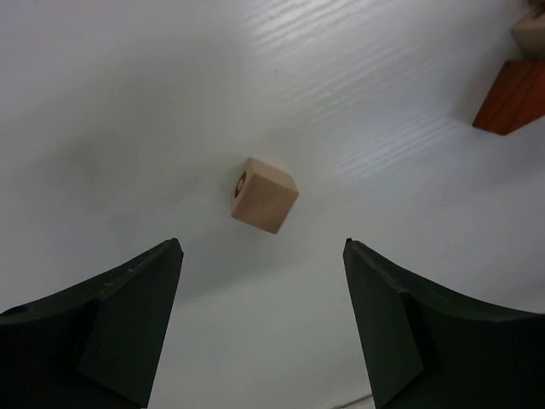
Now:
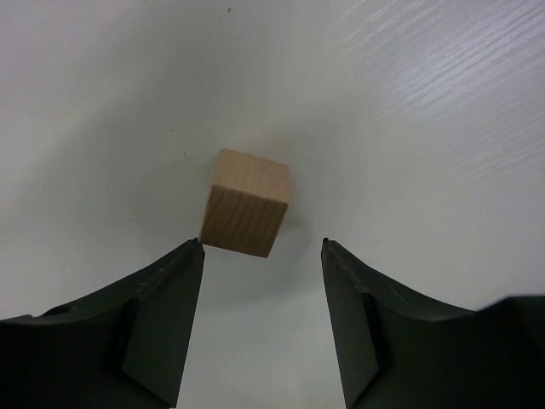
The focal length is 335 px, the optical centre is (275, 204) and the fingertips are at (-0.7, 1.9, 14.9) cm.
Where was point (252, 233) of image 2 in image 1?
[269, 213]
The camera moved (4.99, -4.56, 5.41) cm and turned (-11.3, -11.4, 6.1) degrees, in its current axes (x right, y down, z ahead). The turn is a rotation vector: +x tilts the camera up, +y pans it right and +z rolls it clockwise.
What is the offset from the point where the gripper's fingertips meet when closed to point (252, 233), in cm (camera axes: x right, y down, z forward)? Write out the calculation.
Match in image 1: (269, 213)
Lens distortion: small
Without the rotation = (269, 213) rotated by (11.3, 11.4, -6.1) degrees = (334, 143)
Shift in y = 143 - 233 = -90 px
Pixels from centre = 143 - 204 = -61 px
Depth = (focal length * move down - pixels from centre * move ahead) / shift = (335 * (-4.56) - (-61) * 5.41) / (-90) = (-1527.6 - (-330.01)) / (-90) = -1197.59 / (-90) = 13.3 cm
Right of the camera = (x - centre x) * depth / focal length = (252 - 275) * 13.3 / 335 = -0.9 cm
Down from the camera = (y - centre y) * depth / focal length = (233 - 204) * 13.3 / 335 = 1.2 cm
From the fingertips = (right, down, depth) - fingertips = (-0.9, 1.2, 13.3) - (-0.7, 1.9, 14.9) = (-0.2, -0.7, -1.6) cm
Between the fingers? maybe
